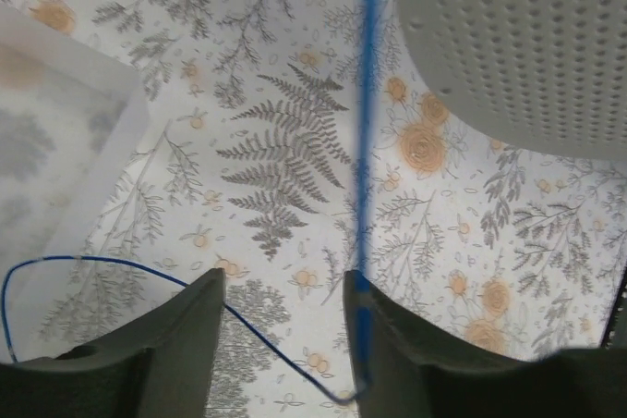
Relative to the tray near <7, 138>, is the camera's pointing error a rightward one? yes
Suppose the left side of the image were blacked out. Would the part of the tray near <7, 138> be hidden? yes
